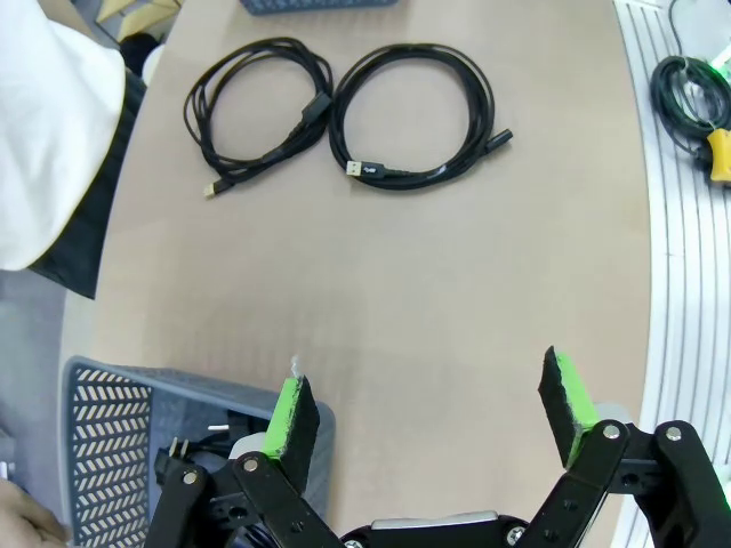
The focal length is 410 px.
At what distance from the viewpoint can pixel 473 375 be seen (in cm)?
34.4

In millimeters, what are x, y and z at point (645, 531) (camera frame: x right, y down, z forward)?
(276, 248, 288)

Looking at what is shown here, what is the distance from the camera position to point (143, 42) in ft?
4.91

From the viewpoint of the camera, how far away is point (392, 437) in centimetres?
34.8

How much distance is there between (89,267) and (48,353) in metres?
1.58

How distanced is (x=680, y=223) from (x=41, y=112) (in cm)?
70.6

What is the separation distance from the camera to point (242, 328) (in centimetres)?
38.7

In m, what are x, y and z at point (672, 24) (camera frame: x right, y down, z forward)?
(0.397, -0.333, 0.355)

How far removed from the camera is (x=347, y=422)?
356 millimetres

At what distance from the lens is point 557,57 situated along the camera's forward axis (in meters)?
0.37

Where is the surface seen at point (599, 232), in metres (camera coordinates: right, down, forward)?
(0.215, -0.045, 0.343)

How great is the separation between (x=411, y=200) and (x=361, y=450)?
23.2 cm

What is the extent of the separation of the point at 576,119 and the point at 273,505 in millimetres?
420

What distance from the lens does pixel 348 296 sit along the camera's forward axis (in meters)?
0.37

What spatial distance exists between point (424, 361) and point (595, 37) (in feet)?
1.35

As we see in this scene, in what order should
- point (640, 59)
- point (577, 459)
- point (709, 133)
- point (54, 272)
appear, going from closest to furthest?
point (577, 459), point (709, 133), point (640, 59), point (54, 272)

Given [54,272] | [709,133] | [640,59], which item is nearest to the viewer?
[709,133]

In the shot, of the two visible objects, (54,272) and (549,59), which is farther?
(54,272)

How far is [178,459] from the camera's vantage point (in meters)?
0.33

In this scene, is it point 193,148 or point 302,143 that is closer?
point 302,143

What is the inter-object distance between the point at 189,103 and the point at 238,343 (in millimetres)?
297

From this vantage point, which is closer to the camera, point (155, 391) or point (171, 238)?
point (155, 391)

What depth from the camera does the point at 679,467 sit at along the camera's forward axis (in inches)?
2.80
